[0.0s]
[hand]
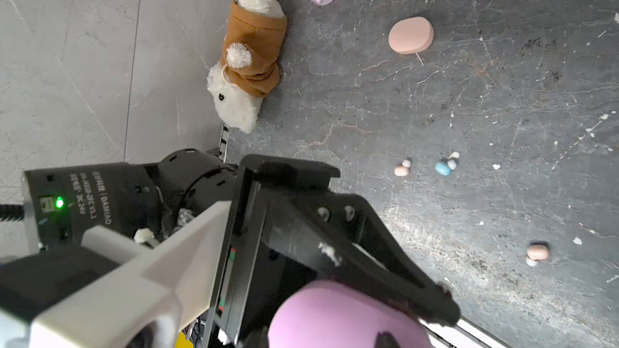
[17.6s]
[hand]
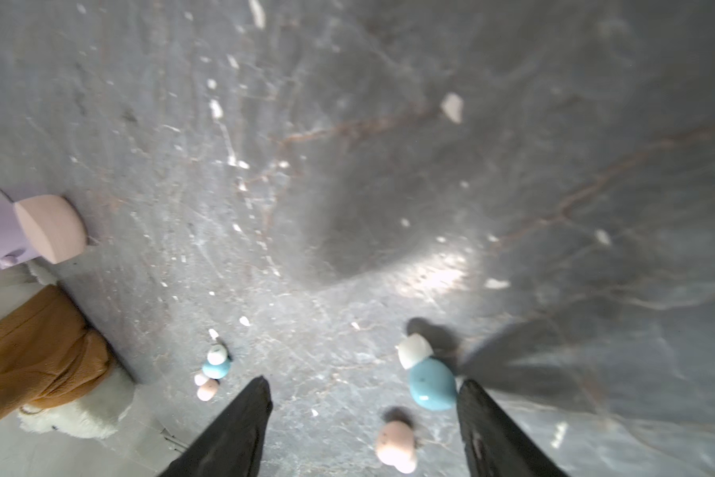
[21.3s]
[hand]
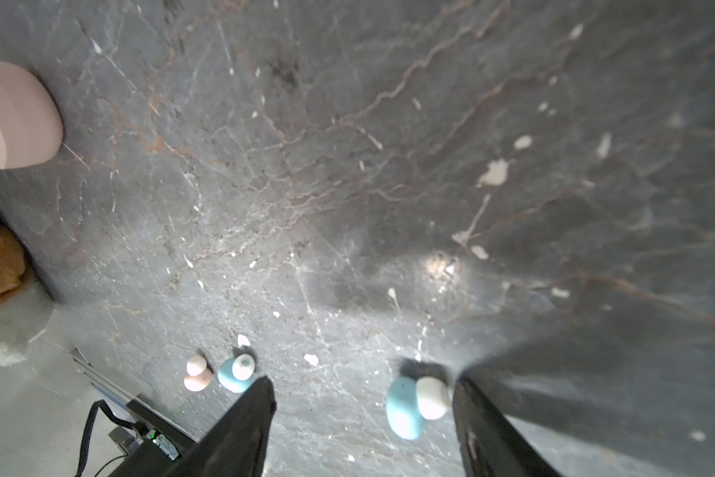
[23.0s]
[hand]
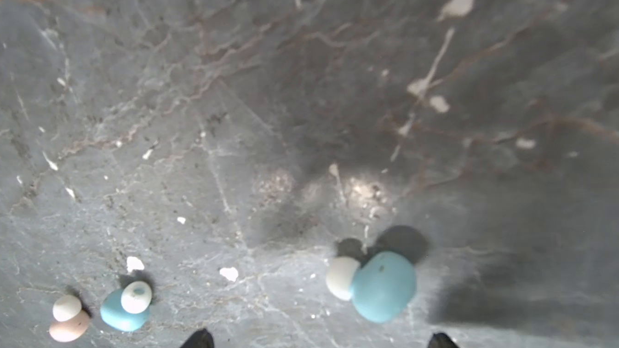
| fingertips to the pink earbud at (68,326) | 15.5 cm |
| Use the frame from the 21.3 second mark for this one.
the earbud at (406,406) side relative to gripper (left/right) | right |
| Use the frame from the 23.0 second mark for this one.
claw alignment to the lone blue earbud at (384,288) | right 2.0 cm; up 1.8 cm |
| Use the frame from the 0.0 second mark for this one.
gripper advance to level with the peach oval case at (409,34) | 39.4 cm |
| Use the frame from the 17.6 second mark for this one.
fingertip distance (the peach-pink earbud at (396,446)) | 5.0 cm |
